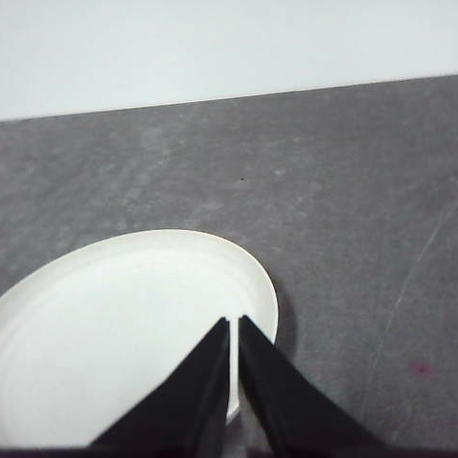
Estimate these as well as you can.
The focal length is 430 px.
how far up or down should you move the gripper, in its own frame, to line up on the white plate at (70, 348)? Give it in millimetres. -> 108 millimetres down
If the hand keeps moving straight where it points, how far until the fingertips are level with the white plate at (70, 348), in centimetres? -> Approximately 13.6 centimetres
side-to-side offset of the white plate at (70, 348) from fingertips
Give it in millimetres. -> 109 millimetres left
